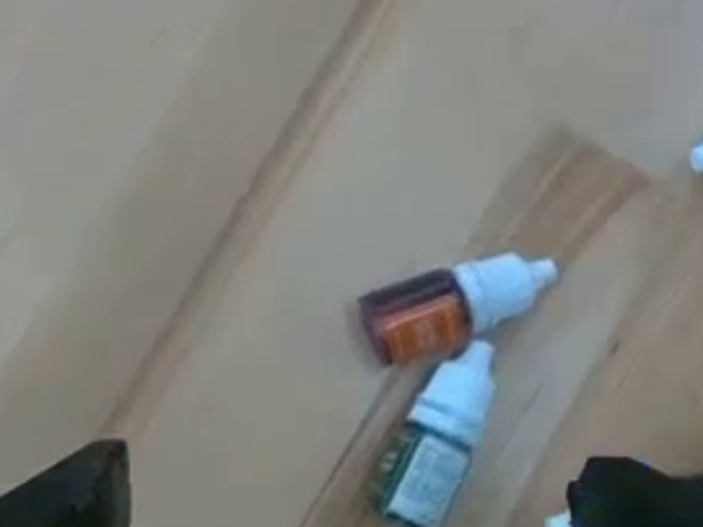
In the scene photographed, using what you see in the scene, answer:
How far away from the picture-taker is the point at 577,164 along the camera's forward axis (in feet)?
0.76

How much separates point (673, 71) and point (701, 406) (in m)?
0.09

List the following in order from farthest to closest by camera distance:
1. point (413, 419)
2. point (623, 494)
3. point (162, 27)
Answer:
point (162, 27) → point (413, 419) → point (623, 494)

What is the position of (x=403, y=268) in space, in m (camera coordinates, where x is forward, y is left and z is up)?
(0.222, -0.013, -0.002)

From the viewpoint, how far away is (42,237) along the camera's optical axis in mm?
215

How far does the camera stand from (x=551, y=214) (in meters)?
0.23

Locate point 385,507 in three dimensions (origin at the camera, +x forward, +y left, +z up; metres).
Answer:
(0.195, -0.008, -0.057)

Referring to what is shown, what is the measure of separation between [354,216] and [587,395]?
7.6 centimetres

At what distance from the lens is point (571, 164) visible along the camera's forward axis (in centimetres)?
23.1

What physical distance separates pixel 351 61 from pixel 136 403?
10.7 cm

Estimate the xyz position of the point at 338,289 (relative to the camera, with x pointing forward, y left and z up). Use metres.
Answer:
(0.220, 0.004, -0.007)

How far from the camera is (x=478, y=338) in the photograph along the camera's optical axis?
0.723 feet

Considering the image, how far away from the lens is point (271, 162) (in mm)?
224

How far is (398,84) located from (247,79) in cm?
4.0

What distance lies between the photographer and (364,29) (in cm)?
23.2

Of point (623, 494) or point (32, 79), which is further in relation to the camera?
point (32, 79)

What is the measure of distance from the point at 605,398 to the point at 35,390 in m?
0.15

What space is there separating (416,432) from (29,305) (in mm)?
104

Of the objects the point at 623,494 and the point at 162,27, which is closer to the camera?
the point at 623,494

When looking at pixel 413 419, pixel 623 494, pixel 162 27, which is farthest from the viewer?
pixel 162 27

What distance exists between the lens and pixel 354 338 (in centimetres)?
21.8

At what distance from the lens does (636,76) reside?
23.7cm

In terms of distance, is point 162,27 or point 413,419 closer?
point 413,419
